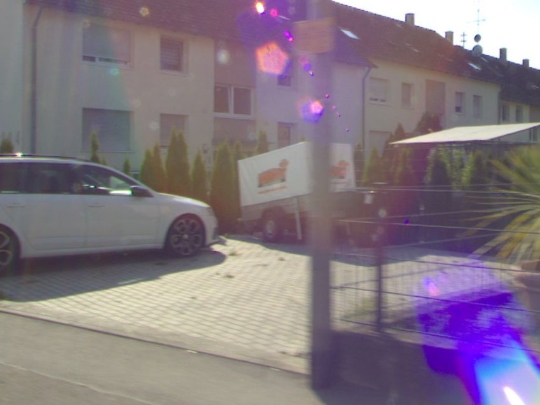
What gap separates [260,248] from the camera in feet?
36.7

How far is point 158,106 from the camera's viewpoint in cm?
2259

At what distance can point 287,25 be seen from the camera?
1129 inches

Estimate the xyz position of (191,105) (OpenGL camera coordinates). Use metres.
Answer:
(-2.82, 3.45, -23.46)

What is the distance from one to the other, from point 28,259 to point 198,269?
2.13 meters

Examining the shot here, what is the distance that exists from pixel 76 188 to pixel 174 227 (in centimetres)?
151

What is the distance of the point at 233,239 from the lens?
12647 mm

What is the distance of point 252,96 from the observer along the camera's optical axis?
25688 millimetres

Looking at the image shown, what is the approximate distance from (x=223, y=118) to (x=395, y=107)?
12.2 meters

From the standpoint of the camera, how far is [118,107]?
21641 mm

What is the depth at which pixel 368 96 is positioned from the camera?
1241 inches

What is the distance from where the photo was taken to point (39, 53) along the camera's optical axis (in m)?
19.9

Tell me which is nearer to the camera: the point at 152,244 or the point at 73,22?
the point at 152,244

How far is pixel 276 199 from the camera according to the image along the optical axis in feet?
38.2

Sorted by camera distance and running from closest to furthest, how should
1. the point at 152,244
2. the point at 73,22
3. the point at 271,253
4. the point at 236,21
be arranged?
1. the point at 152,244
2. the point at 271,253
3. the point at 73,22
4. the point at 236,21

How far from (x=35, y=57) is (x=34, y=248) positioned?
42.4 feet

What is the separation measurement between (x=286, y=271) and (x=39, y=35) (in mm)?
14444

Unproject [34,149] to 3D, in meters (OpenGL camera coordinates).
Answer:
(-6.91, 1.56, -19.81)

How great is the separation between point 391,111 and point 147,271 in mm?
25879

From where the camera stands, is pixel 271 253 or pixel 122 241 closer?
pixel 122 241

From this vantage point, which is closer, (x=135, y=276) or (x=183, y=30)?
(x=135, y=276)

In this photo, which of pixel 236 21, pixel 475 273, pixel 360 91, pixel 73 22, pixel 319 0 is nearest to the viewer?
pixel 319 0

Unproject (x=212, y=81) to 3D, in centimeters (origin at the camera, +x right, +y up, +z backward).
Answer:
(-214, 442, -2395)
